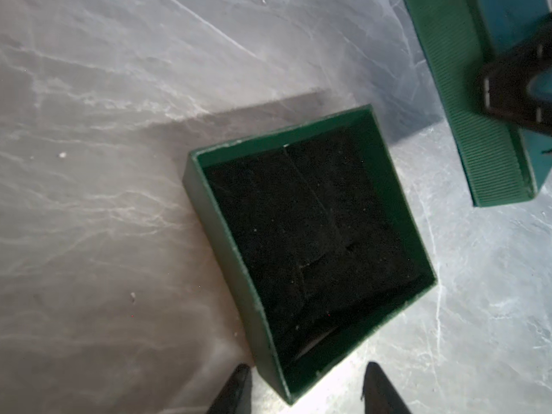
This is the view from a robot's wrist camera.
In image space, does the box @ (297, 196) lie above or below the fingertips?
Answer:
above
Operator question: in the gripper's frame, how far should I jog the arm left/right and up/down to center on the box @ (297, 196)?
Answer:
left 0.6 cm / up 3.8 cm
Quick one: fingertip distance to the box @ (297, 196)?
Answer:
6.7 cm
